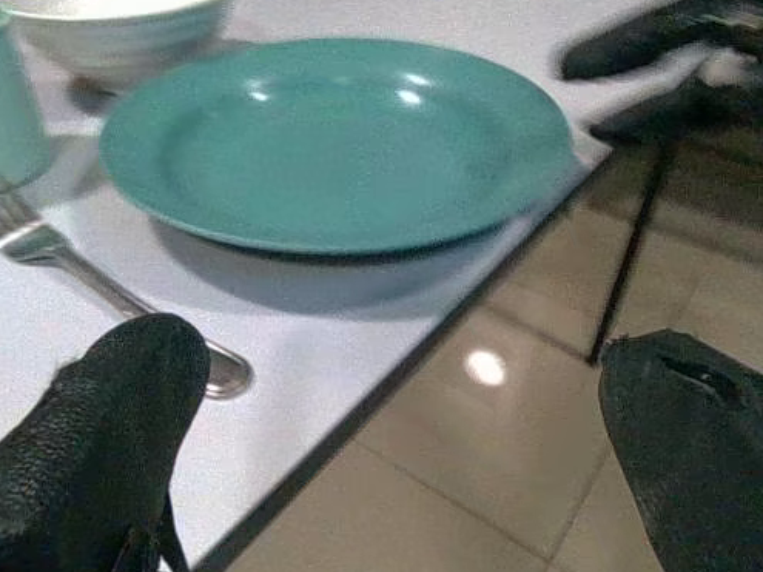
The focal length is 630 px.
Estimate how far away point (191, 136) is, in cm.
33.7
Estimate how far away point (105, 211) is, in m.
0.305
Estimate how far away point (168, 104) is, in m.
0.342
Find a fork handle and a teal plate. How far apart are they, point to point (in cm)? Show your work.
Fork handle: pixel (230, 373), depth ≈ 22.3 cm
Teal plate: pixel (342, 147), depth ≈ 34.0 cm
Difference in the image plane ≈ 11.5 cm
Depth difference = 34.0 − 22.3 = 11.7 cm
Straight-line distance = √(difference in the image plane² + depth difference²) = √(11.5² + 11.7²) = 16.4 cm
